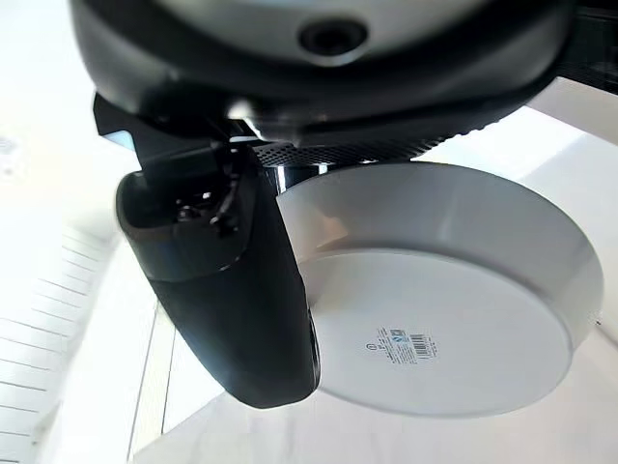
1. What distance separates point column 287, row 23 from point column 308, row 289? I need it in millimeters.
93
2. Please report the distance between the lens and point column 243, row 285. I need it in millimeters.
61
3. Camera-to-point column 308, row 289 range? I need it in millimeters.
119
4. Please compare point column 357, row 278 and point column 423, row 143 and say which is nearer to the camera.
point column 423, row 143
